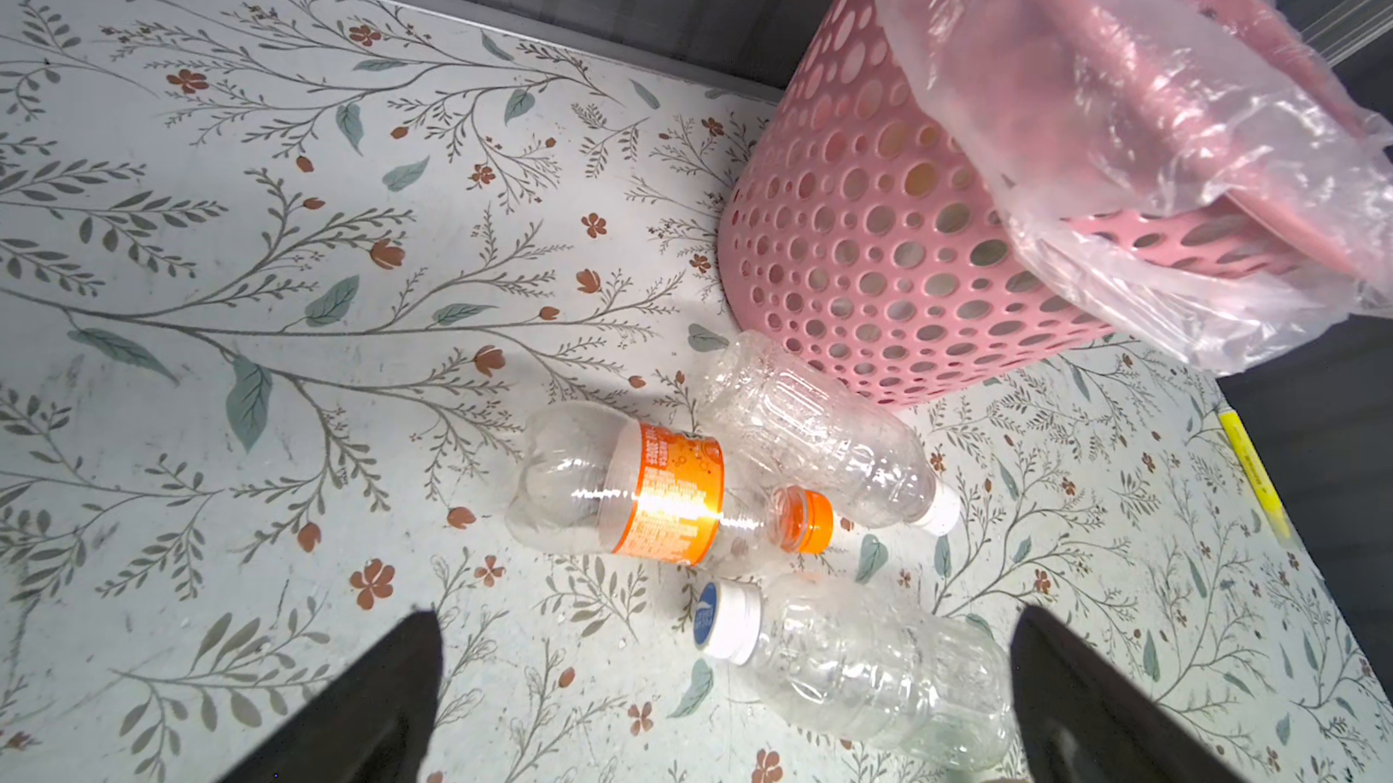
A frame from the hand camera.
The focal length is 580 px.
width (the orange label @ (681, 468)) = 3.9 centimetres
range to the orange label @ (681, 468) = 25.9 centimetres
